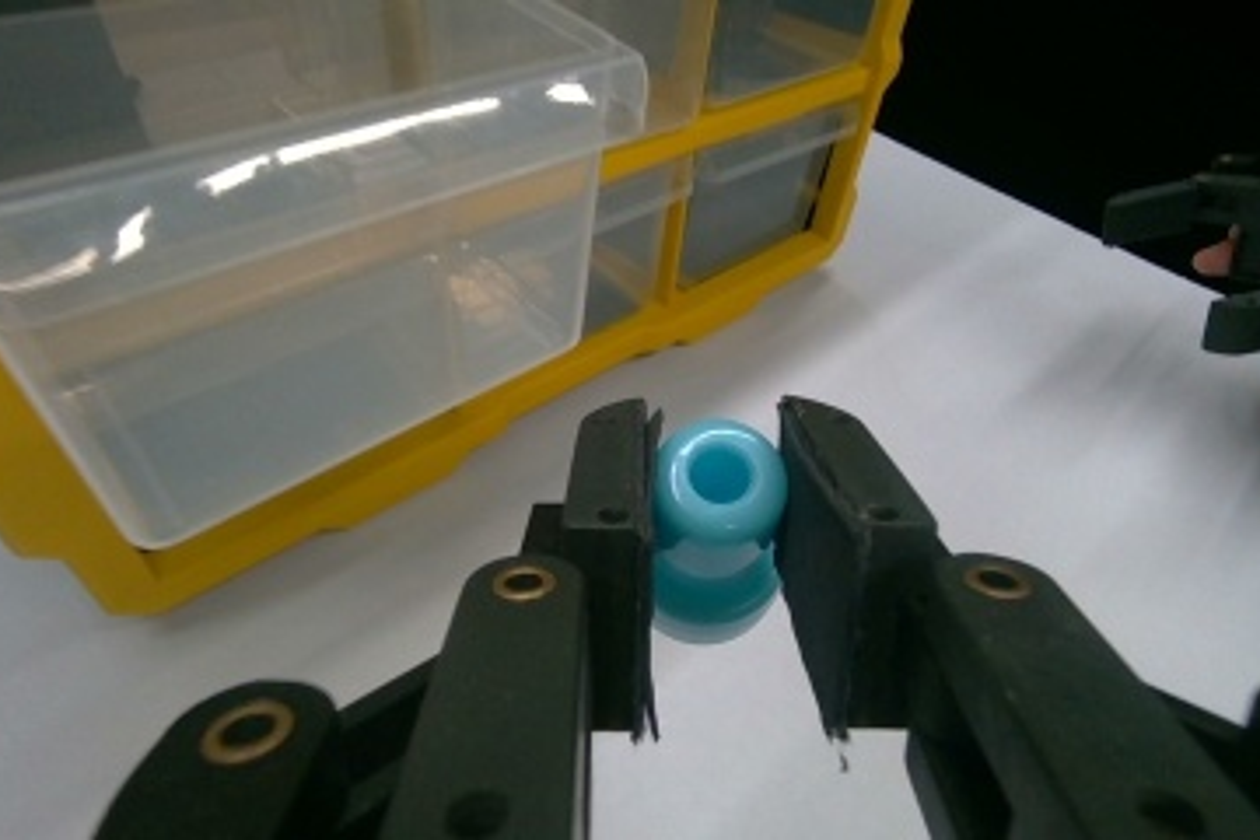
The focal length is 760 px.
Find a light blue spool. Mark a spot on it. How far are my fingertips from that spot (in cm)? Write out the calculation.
Where the fingertips would meet: at (698, 471), depth ≈ 11.4 cm
Light blue spool: at (719, 470), depth ≈ 9.6 cm
Ahead = object depth − fingertip depth = 9.6 − 11.4 = -1.8 cm
Right of the fingertips ≈ 0.1 cm
Down from the fingertips ≈ -0.1 cm
Distance = √(ahead² + right² + down²) = √((-1.8)² + 0.1² + (-0.1)²) = 1.8 cm
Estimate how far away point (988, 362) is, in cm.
41.0
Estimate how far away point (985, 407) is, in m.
0.383
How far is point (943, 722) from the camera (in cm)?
7.0
